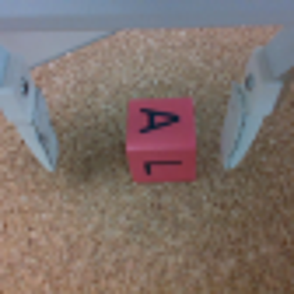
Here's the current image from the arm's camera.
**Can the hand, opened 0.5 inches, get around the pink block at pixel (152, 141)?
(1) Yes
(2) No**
(2)

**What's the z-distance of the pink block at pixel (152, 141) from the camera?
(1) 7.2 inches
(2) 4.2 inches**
(1)

